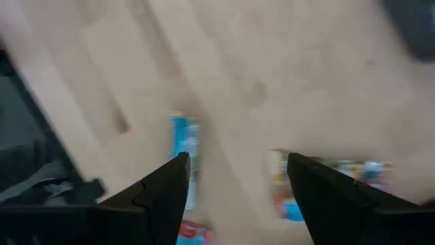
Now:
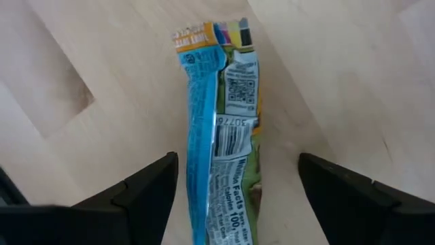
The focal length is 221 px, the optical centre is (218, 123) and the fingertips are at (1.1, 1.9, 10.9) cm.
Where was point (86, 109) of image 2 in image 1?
[126, 133]
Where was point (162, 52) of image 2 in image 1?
[163, 115]
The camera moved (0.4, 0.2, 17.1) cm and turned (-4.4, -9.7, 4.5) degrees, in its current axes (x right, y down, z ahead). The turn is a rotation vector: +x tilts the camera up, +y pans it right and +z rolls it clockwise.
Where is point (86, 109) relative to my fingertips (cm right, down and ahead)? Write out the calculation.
Same point in image 1: (126, 133)
Lens distortion: small
Without the rotation = (126, 133) rotated by (4.4, 9.7, -4.5) degrees = (168, 121)
Shift in x = 168 − 86 = 82 px
Pixels from centre = 168 − 218 = -50 px
Depth = (focal length × move right − pixels from centre × move ahead) / shift = (221 × 0.4 − (-50) × 17.1) / 82 = (88.4 − (-855)) / 82 = 943.4 / 82 = 11.5 cm
Right of the camera = (x − centre x) × depth / focal length = (86 − 218) × 11.5 / 221 = -6.9 cm
Down from the camera = (y − centre y) × depth / focal length = (109 − 123) × 11.5 / 221 = -0.7 cm
From the fingertips = (right, down, depth) − fingertips = (-6.9, -0.7, 11.5) − (1.1, 1.9, 10.9) = (-8.0, -2.6, 0.6) cm
Between the fingers? no
